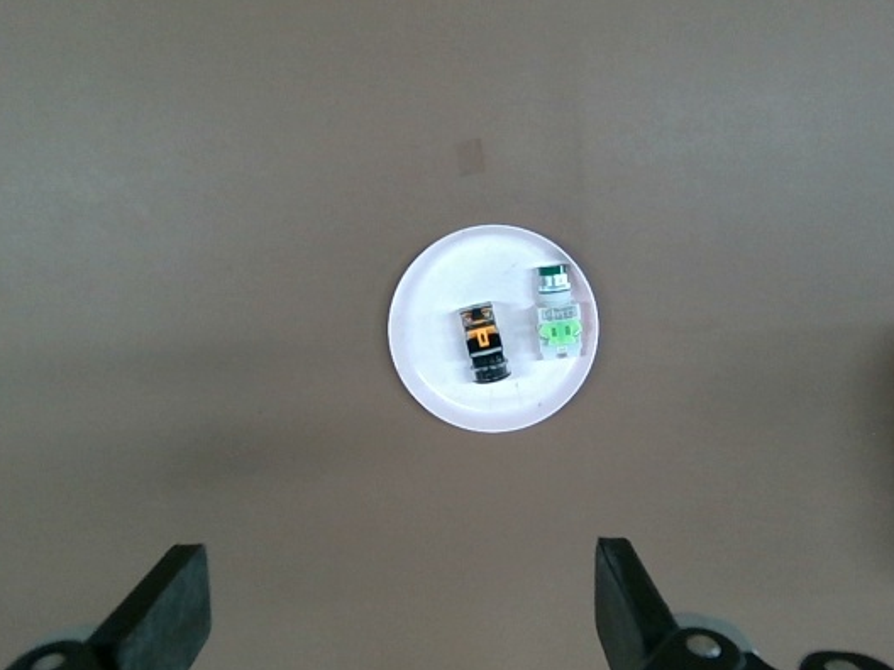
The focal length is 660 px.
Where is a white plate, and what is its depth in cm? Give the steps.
Location: (485, 263)
Edges: (388, 329), (596, 329)
Span in pixels = 596 - 388 = 208 px
True span: about 18.5 cm
Depth = focal length * true span / span in pixels = 660 * 18.5 / 208 = 58.7 cm
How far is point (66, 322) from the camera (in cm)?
59.6
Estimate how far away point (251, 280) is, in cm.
59.0
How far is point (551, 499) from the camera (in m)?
0.613
